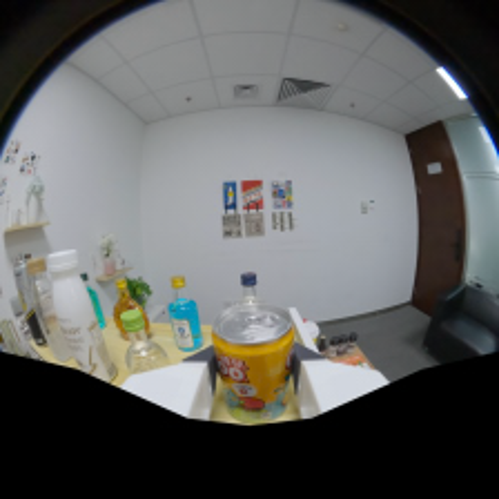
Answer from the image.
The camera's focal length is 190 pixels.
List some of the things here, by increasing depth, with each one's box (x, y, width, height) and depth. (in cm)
clear bottle green cap: [120, 310, 25, 22], 11.6 cm
blue liquor bottle: [169, 276, 34, 76], 21.3 cm
green bottle: [80, 274, 27, 56], 24.6 cm
green potted plant: [125, 276, 26, 31], 127.4 cm
colorful poster: [223, 180, 13, 34], 185.2 cm
colorful poster: [241, 180, 22, 32], 185.9 cm
colorful poster: [272, 180, 22, 29], 186.3 cm

